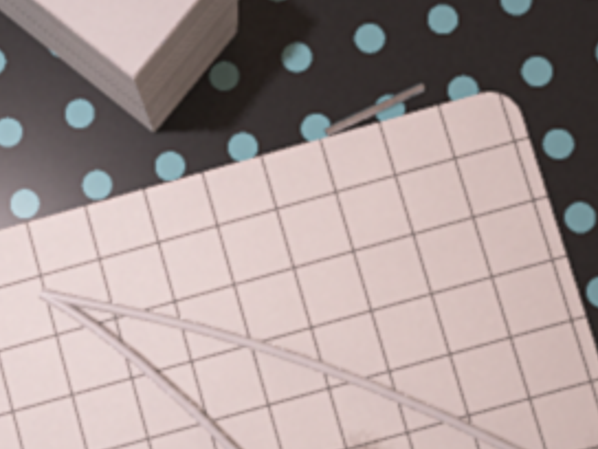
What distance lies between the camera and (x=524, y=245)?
0.337 metres

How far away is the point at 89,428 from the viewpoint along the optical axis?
11.92 inches

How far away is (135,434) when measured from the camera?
30.5 cm

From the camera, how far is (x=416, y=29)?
34.6 centimetres

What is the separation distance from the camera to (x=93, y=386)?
0.306 m

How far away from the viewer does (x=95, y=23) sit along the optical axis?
0.254 metres

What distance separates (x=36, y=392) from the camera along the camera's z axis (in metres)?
0.302
